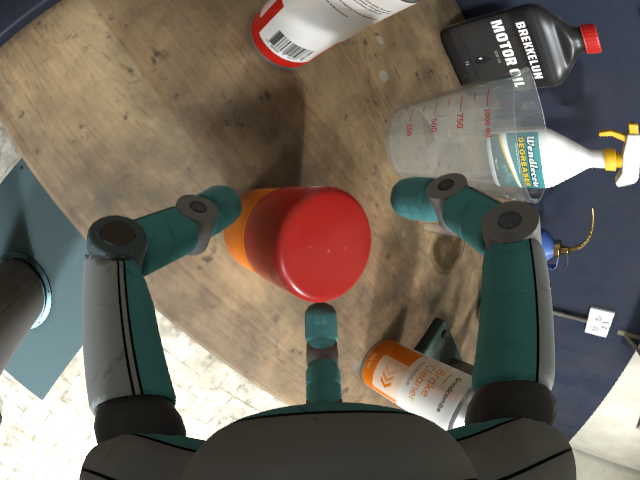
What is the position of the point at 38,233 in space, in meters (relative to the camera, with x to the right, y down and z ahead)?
(-0.693, -0.016, 0.494)

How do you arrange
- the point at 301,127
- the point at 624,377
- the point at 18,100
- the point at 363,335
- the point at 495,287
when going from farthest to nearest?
the point at 624,377 > the point at 363,335 > the point at 301,127 > the point at 18,100 > the point at 495,287

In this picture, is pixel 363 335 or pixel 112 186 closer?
pixel 112 186

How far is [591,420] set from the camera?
921 mm

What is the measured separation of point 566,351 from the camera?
0.80 meters

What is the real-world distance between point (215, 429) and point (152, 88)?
1.45 m

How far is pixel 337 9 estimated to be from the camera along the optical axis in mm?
136

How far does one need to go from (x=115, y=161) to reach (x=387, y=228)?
261 millimetres

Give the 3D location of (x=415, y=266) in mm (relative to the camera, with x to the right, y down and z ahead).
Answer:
(117, 32, 349)

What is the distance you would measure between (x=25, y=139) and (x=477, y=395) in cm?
26.3

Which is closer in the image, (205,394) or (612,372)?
(612,372)

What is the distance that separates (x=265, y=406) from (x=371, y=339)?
1238 millimetres

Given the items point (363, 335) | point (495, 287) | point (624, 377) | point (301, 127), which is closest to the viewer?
point (495, 287)

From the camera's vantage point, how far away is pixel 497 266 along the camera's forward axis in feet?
0.25

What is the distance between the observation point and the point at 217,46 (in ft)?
0.61

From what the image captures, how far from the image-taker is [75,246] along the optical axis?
55.9cm

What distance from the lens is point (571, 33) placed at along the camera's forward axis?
200mm

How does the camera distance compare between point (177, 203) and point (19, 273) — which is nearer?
point (177, 203)

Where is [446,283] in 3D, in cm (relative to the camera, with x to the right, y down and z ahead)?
(18.3, 6.3, 39.9)

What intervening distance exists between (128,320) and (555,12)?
1.970 ft

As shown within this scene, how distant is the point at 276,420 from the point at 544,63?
1.444ft

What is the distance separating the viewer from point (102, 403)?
0.156 ft

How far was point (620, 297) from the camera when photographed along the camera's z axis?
491 millimetres
